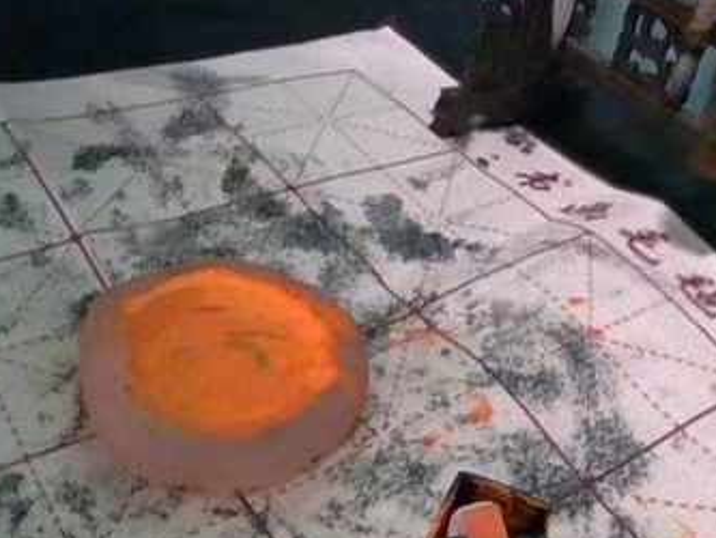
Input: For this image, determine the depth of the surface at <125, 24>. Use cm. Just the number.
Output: 52.4
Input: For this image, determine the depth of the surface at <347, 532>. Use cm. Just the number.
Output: 25.3
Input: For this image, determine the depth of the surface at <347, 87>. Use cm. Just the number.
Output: 49.1
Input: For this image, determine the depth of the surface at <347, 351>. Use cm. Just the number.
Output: 29.4
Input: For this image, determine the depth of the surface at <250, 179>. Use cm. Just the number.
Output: 40.4
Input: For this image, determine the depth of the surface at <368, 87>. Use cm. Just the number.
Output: 49.4
